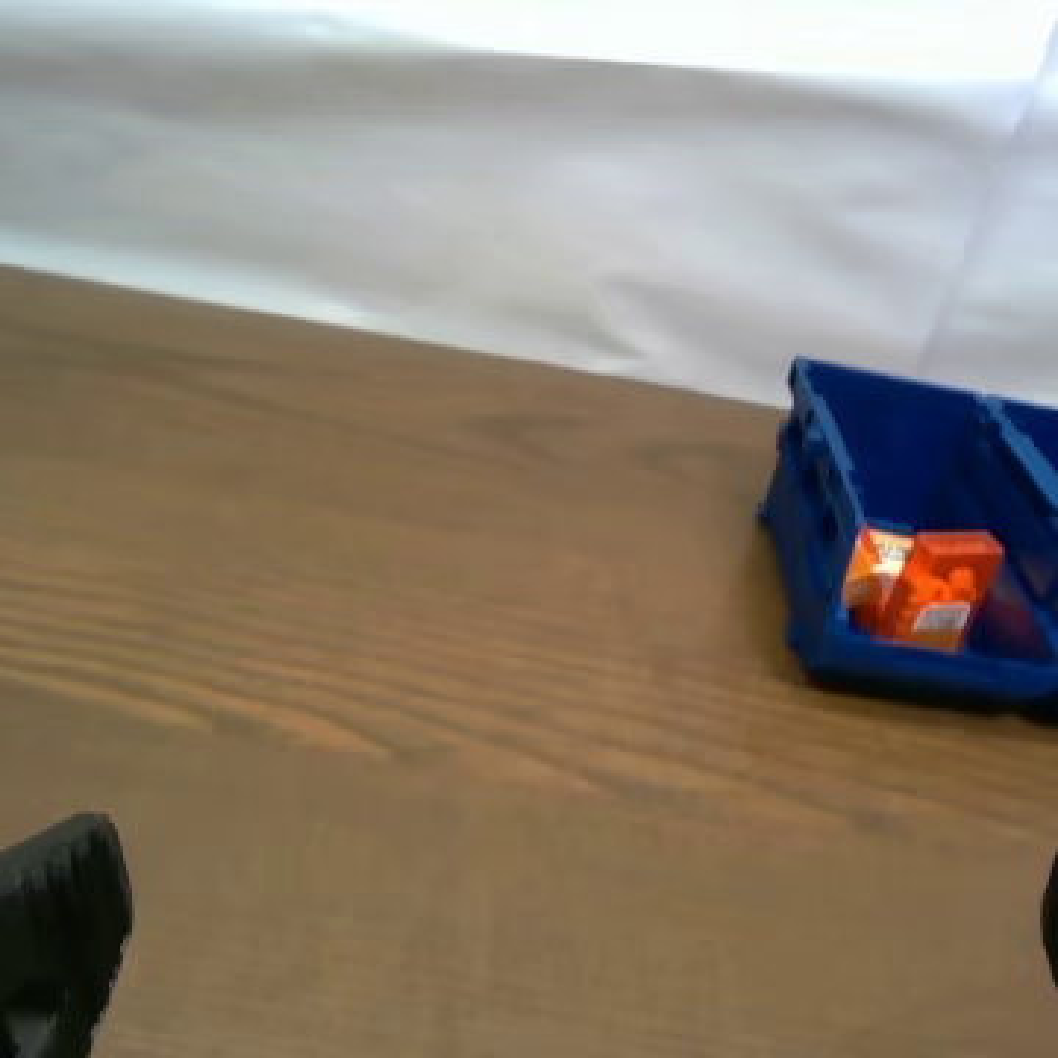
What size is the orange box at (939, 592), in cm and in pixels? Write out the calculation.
Physical span ≈ 5.0 cm
Endpoints: (915, 644), (967, 532)
Apparent span = √((967 − 915)² + (644 − 532)²) = 123 px
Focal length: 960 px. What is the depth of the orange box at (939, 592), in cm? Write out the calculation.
Depth = focal length × physical span / apparent span = 960 × 5.0 / 123 = 39.0 cm
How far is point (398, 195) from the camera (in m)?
0.562
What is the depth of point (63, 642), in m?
0.341
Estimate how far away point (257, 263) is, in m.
0.592
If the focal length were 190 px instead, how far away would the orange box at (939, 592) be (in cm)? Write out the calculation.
Depth = focal length × physical span / apparent span = 190 × 5.0 / 123 = 7.7 cm
